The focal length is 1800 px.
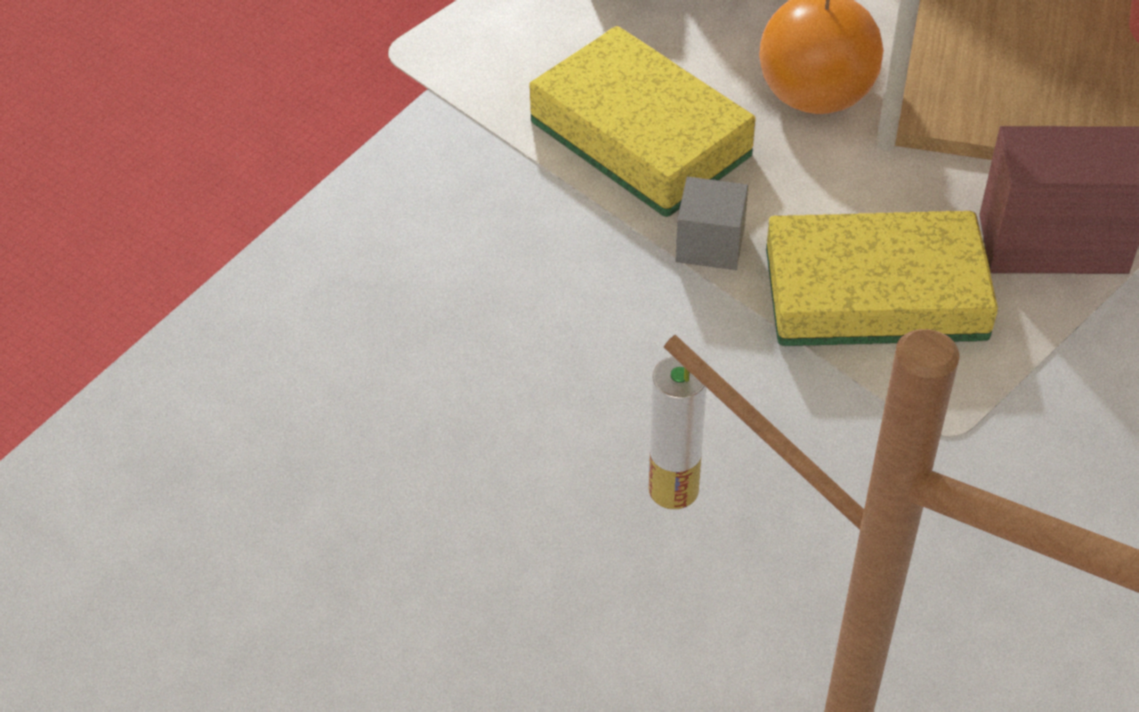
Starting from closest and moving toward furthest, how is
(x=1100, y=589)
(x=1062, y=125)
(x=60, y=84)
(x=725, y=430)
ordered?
(x=1100, y=589)
(x=725, y=430)
(x=1062, y=125)
(x=60, y=84)

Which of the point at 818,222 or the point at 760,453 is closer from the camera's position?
the point at 760,453

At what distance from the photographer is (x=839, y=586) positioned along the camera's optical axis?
852mm

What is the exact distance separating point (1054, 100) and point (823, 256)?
201mm

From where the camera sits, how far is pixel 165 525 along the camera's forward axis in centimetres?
88.0

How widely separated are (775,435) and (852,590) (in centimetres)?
5.8

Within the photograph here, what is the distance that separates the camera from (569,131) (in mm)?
1028

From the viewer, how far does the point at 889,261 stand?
0.947 m

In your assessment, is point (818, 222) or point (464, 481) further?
point (818, 222)

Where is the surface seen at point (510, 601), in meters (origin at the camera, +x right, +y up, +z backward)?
(-0.028, -0.116, -0.850)

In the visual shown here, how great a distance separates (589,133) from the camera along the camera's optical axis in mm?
1013

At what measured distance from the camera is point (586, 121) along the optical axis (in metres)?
1.011

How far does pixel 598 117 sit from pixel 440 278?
13.0cm

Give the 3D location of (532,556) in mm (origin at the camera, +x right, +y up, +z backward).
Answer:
(-18, -96, -865)

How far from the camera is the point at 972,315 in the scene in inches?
36.51

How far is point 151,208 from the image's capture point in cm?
224.4

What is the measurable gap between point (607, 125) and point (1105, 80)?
0.980ft
